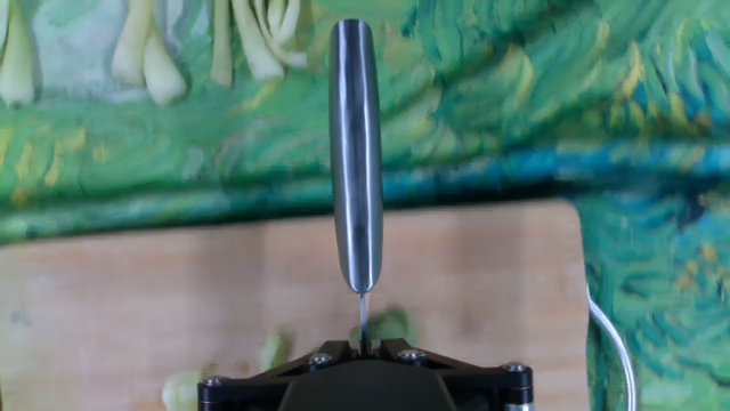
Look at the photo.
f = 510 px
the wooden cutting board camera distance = 291 mm
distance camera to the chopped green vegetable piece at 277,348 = 292 mm
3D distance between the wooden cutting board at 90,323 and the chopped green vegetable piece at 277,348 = 106 mm
